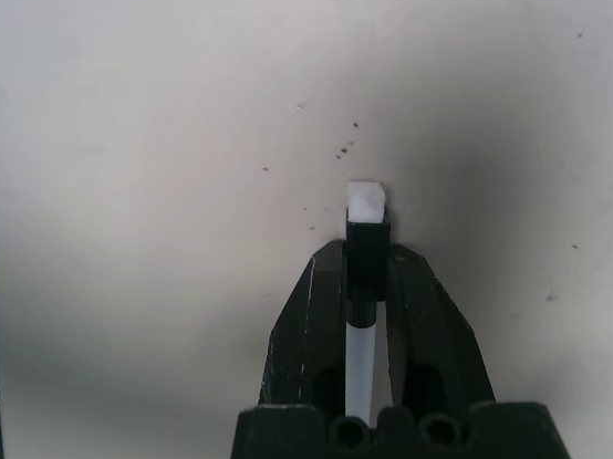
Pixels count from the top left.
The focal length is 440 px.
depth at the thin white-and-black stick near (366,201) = 11.6 centimeters
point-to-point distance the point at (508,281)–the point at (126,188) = 11.2 centimeters
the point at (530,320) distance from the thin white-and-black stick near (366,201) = 6.4 centimeters
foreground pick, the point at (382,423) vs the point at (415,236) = the point at (382,423)
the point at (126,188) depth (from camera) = 12.3 centimeters
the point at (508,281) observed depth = 12.6 centimeters
